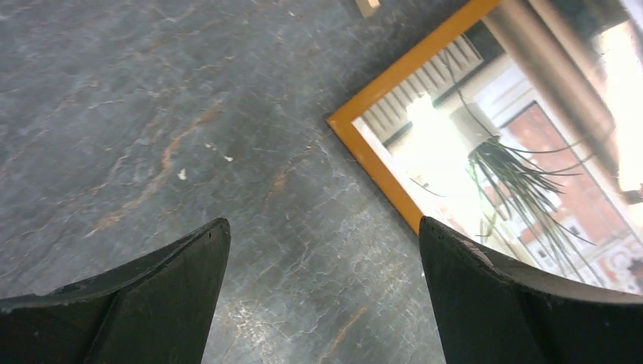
Roughly how far is the spot at (33, 161) from the spot at (505, 346) in the actual scene? 14.9 inches
The spot at (434, 284) from the spot at (413, 321), distance? 11.2 inches
whether the spot at (434, 284) is farther from the viewer than the spot at (279, 55)
(Y/N) N
What depth would a depth sensor at the camera report for the spot at (505, 346)? 3.0 inches
So how far away from us is the spot at (33, 161) in this picture? 11.5 inches
depth from camera for the spot at (454, 112) 14.8 inches
How far from the camera would you say the spot at (413, 321) is? 14.9 inches
